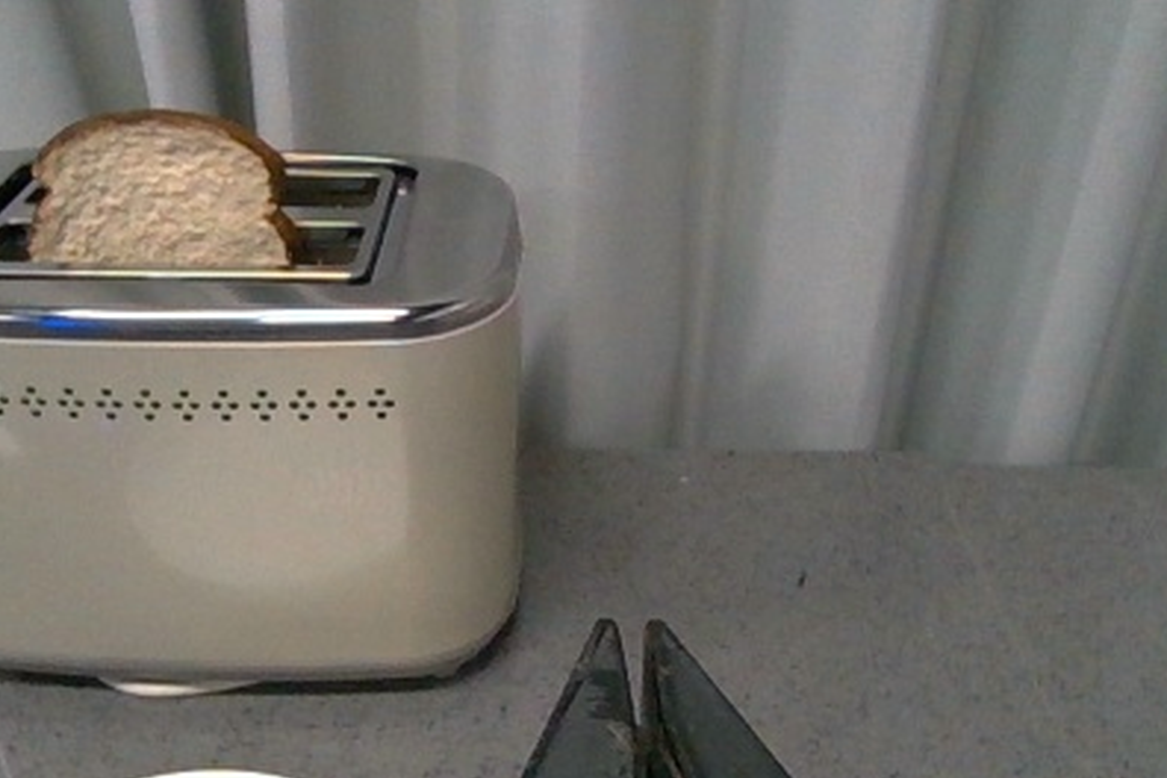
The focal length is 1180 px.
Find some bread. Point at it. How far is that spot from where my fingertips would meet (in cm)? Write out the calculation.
Where the fingertips would meet: at (594, 652), depth: about 10.0 cm
Bread: at (151, 190), depth: about 42.8 cm
Ahead = object depth - fingertip depth = 42.8 - 10.0 = 32.8 cm
Right of the fingertips: about -13.6 cm
Down from the fingertips: about -9.5 cm
Straight-line distance = sqrt(ahead^2 + right^2 + down^2) = sqrt(32.8^2 + (-13.6)^2 + (-9.5)^2) = 36.8 cm
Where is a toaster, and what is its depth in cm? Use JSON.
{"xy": [190, 478], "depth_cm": 42.1}
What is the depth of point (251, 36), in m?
0.56
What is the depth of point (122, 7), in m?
0.56
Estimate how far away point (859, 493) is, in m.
0.61
